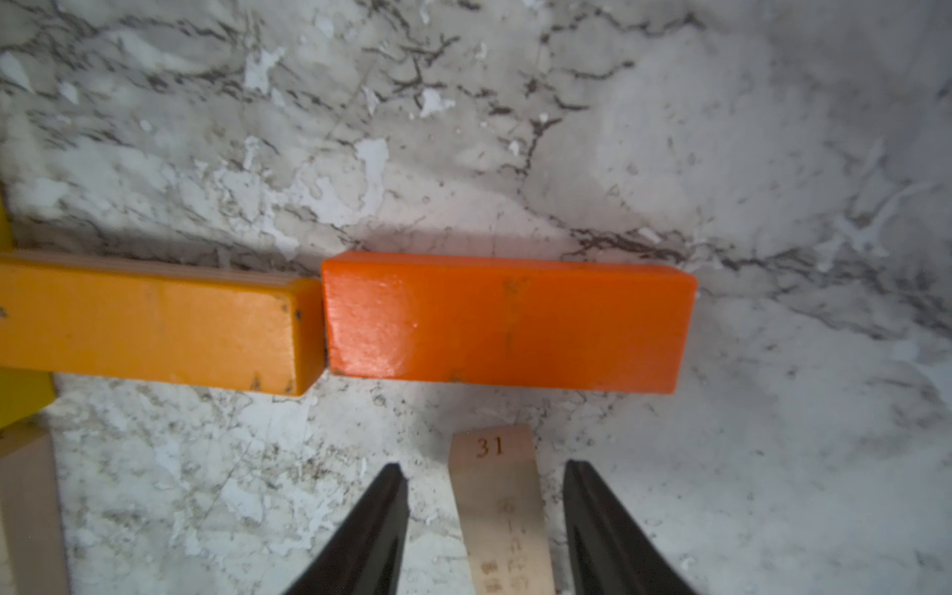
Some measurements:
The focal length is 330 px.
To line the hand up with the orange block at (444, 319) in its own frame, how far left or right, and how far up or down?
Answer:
left by 0.009 m, up by 0.047 m
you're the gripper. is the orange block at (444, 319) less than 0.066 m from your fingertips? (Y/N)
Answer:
Y
